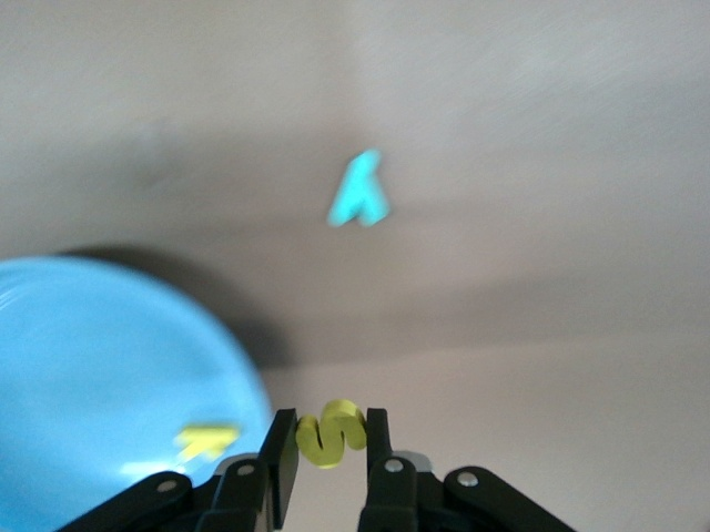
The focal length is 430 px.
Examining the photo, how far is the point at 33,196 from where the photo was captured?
0.694ft

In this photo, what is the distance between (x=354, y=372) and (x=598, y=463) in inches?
6.75

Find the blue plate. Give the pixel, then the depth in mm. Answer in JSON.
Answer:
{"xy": [100, 376], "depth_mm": 241}

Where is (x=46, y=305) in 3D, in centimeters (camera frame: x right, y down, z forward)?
(-16.4, 1.8, 22.3)

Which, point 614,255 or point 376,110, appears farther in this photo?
point 614,255

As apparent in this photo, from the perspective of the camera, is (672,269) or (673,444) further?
(673,444)

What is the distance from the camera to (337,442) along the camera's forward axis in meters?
0.146

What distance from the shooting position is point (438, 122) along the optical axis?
0.203 meters

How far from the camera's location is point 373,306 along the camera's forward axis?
234 mm

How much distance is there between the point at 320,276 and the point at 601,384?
179 mm

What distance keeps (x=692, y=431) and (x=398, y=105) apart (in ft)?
0.878

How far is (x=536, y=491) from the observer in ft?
0.921

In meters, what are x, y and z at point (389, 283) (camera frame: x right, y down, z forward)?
(0.017, 0.007, 0.230)

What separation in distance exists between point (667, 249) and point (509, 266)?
0.275 ft

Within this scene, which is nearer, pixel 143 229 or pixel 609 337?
pixel 143 229

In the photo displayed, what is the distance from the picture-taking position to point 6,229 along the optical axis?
217 millimetres

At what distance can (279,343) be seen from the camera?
241 millimetres

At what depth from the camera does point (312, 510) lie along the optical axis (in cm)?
28.4
